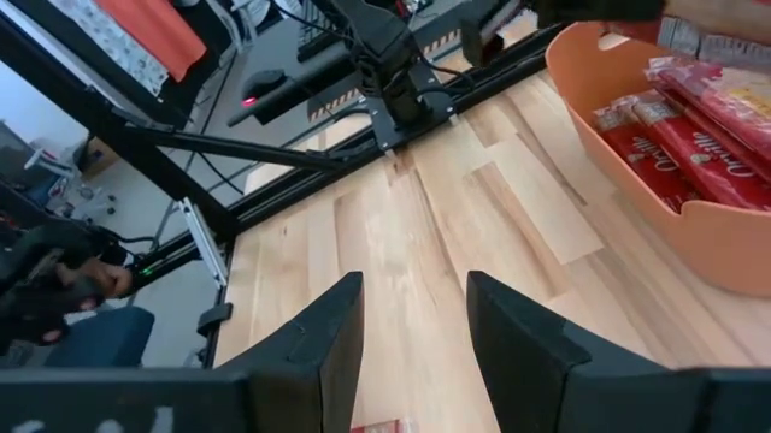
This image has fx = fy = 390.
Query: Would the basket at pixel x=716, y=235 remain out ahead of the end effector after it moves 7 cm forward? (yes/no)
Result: yes
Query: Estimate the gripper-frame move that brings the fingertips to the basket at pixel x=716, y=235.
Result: right: 0.189 m / down: 0.035 m / forward: 0.119 m
